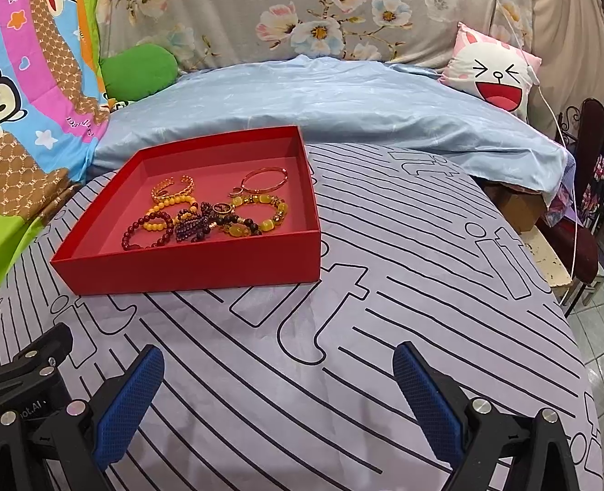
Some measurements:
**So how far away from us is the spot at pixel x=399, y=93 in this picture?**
About 637 millimeters

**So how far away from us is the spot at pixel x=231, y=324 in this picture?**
About 193 millimeters

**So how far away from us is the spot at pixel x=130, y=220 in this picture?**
About 299 millimeters

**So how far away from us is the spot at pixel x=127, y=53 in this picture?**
About 804 millimeters

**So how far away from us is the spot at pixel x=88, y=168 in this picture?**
About 471 millimeters

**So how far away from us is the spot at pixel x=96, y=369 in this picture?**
About 159 millimeters

